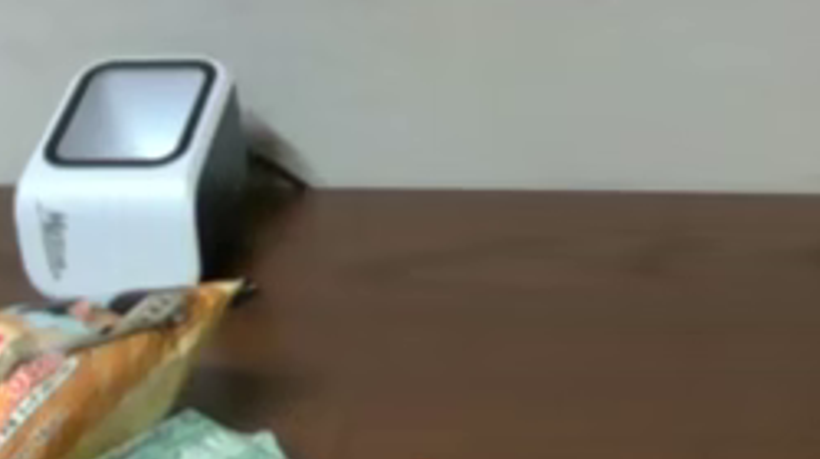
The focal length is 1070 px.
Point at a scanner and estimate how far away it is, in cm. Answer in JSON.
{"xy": [132, 172], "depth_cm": 48.9}
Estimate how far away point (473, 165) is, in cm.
61.5
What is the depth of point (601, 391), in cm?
43.1
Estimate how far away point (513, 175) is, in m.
0.61
